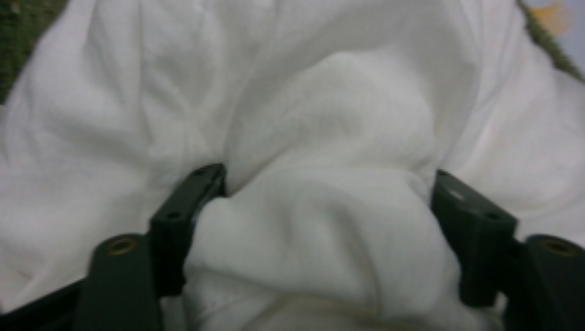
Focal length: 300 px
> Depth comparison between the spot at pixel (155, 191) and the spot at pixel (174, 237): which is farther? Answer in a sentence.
When the spot at pixel (155, 191) and the spot at pixel (174, 237) are compared by camera distance, the farther is the spot at pixel (155, 191).
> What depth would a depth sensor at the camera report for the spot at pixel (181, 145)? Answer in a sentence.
The distance from the camera to the spot at pixel (181, 145) comes out to 111 mm.
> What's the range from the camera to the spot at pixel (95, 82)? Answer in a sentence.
The depth of the spot at pixel (95, 82) is 110 mm.
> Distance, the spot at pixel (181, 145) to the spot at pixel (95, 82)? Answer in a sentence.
From the spot at pixel (181, 145) to the spot at pixel (95, 82) it is 40 mm.
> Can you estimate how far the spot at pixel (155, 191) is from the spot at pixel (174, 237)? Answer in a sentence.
As the crow flies, the spot at pixel (174, 237) to the spot at pixel (155, 191) is 51 mm.
